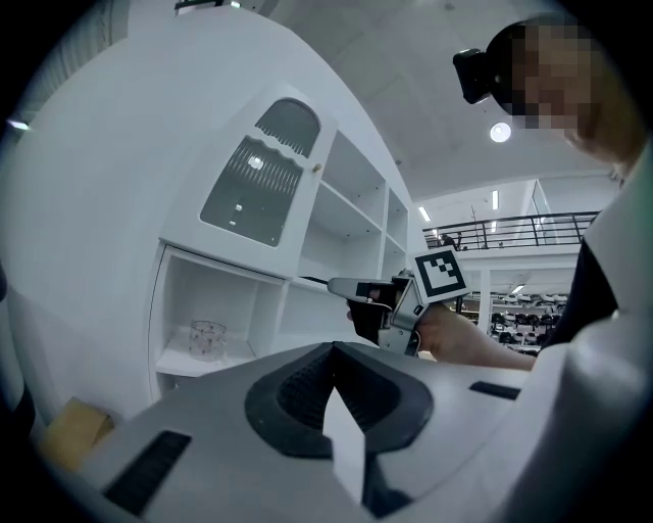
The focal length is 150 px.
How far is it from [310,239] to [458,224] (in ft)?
18.588

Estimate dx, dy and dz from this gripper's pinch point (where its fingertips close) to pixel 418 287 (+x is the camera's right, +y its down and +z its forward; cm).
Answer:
(9.6, -2.4, 5.1)

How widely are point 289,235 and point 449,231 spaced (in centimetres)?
577.4

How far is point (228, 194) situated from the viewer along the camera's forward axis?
0.282 metres

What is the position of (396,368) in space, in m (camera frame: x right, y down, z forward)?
(0.035, 0.054, 0.066)

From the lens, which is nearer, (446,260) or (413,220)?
(446,260)

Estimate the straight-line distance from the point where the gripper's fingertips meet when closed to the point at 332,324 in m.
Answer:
0.718

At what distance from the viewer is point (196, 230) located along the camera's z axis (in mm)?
240

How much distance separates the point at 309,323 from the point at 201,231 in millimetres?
585

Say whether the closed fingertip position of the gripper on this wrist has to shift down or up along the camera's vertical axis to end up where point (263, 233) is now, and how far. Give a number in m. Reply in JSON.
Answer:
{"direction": "up", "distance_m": 0.119}

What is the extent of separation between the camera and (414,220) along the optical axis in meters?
1.656

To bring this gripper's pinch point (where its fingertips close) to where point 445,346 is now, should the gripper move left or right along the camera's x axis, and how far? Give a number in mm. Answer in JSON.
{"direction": "right", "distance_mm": 139}

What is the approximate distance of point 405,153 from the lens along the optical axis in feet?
12.274

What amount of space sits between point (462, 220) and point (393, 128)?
3.651 meters

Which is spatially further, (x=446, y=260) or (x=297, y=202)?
(x=297, y=202)

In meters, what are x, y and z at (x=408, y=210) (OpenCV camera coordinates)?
(0.533, -0.341, 0.929)

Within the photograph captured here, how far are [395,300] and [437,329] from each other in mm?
66

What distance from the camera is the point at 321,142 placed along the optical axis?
44.5cm

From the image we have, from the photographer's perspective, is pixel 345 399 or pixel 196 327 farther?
pixel 196 327

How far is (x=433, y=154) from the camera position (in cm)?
346.5

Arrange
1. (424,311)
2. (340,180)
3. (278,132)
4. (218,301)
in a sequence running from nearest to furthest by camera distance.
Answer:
(424,311) < (278,132) < (218,301) < (340,180)

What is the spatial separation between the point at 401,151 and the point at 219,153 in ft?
16.992

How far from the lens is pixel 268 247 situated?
13.20 inches

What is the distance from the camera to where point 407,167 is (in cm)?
406.0

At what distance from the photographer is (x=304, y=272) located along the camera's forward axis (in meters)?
0.682

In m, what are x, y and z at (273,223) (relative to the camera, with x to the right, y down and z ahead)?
(-0.129, -0.092, 0.347)

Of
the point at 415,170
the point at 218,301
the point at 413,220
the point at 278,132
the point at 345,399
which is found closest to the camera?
the point at 345,399
